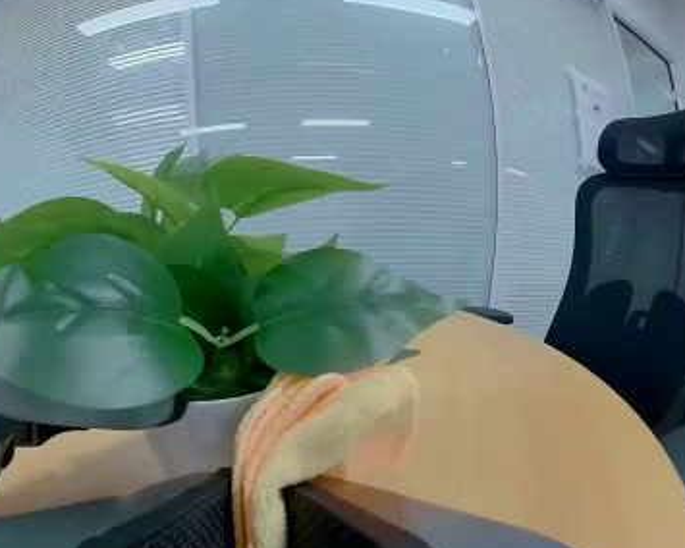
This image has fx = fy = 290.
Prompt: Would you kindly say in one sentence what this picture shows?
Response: The picture shows a gripper holding a yellow and peach cloth beside a potted green plant on a wooden table in an office.

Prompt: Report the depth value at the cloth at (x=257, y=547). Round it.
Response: Roughly 0.07 m.

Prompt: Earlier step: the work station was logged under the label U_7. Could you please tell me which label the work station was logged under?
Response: U_7

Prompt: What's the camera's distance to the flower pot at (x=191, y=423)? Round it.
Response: Close to 0.10 m.

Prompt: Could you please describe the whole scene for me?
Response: A gripper is holding a soft cloth in pale yellow and peach over a round-edged wooden table, next to a leafy green plant in a white pot. A black mesh office chair stands to the right of the table. Behind them is a glass partition with blinds, with ceiling lights reflected in it.

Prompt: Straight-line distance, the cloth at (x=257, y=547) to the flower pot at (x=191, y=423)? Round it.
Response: 0.05 m or so.

